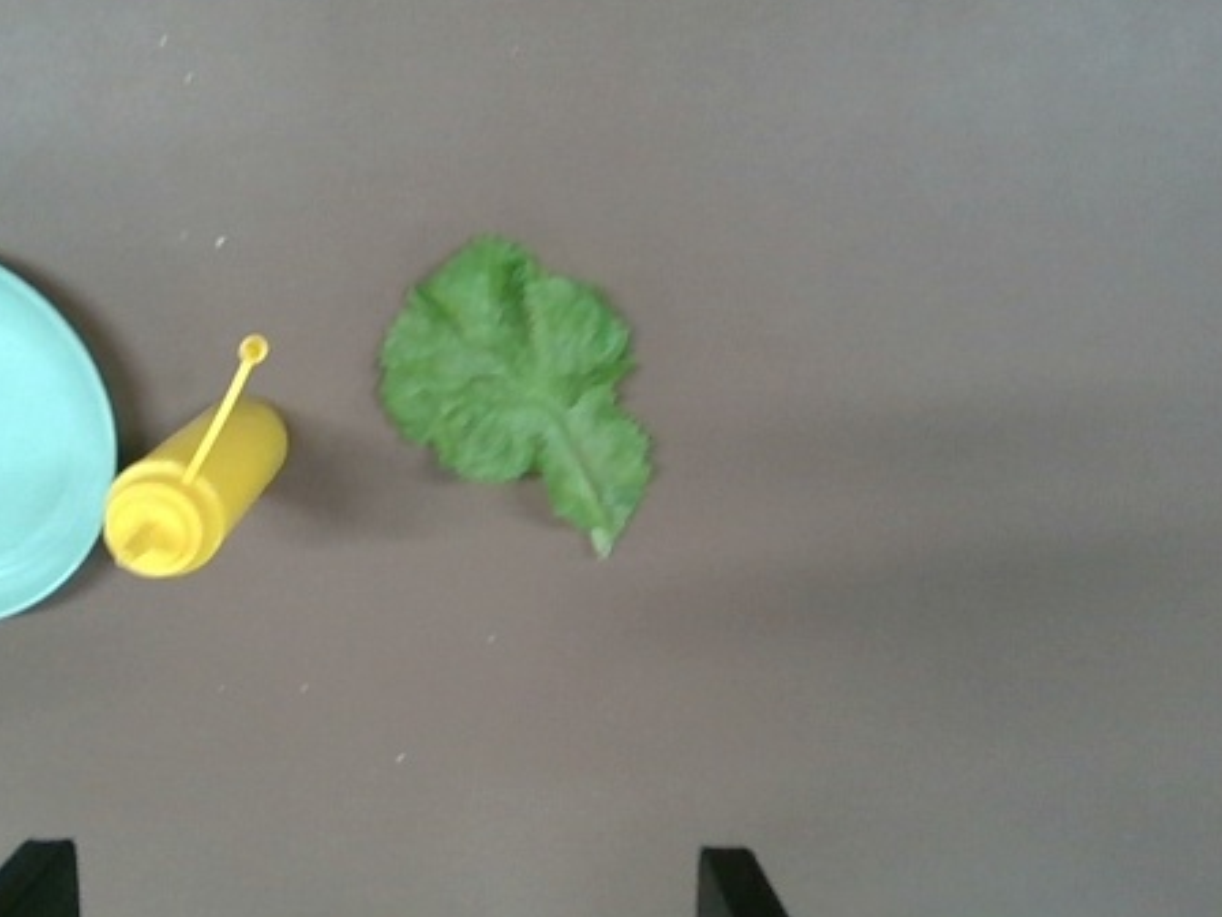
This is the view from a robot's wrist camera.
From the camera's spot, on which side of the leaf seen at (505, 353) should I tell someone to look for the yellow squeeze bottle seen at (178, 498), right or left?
left

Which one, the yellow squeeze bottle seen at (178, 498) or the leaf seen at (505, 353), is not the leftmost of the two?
the leaf

